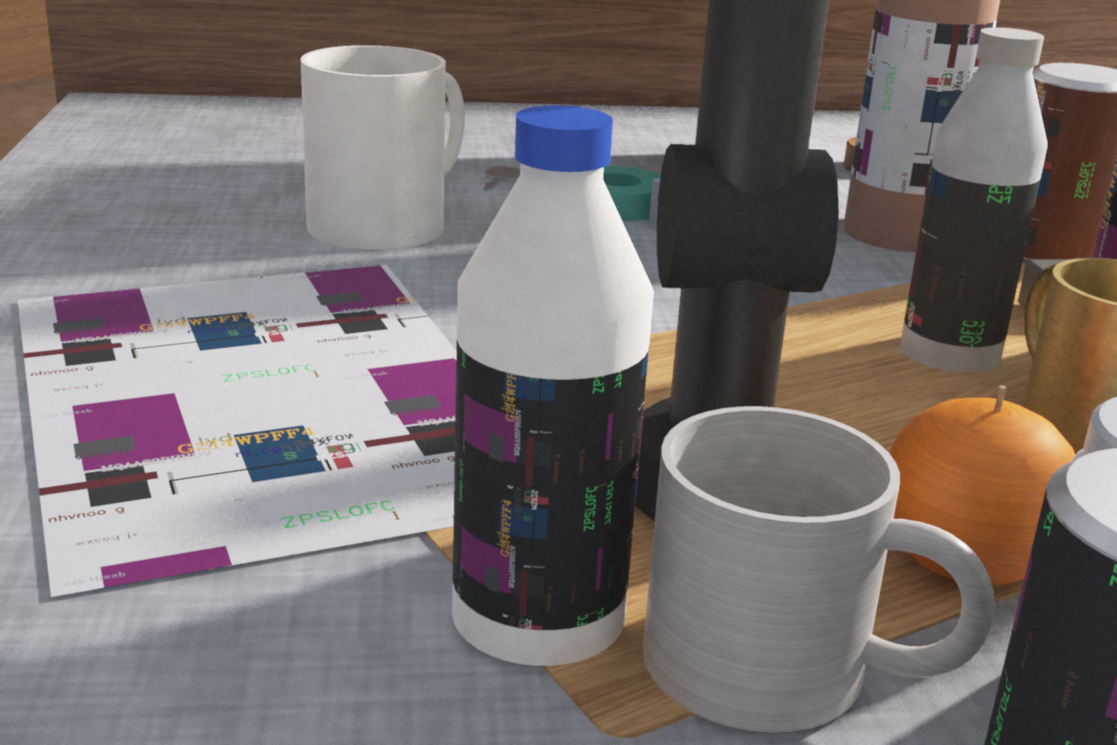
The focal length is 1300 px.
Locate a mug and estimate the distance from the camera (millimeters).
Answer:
(782,582), 400 millimeters

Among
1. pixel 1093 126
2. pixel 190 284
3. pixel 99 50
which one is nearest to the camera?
pixel 190 284

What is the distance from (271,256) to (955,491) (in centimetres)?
47.3

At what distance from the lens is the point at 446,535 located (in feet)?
1.713

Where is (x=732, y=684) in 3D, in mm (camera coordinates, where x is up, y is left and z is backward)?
(-101, -56, -419)

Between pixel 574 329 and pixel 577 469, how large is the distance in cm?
5.0

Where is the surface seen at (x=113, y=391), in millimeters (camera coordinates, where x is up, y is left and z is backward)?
(-9, 213, -622)

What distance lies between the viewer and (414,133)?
0.801m

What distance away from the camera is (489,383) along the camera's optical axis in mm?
411

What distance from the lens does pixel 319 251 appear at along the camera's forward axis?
81.5cm

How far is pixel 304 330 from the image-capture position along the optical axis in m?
0.699

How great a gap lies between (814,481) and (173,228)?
0.524 m

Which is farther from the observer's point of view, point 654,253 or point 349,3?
point 349,3

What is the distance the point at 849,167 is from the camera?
1038mm

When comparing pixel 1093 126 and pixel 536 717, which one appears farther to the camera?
pixel 1093 126

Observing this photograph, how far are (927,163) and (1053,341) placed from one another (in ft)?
0.911

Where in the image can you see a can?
[1073,158]

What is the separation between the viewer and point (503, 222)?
1.332 ft

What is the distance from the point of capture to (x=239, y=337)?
2.252 ft
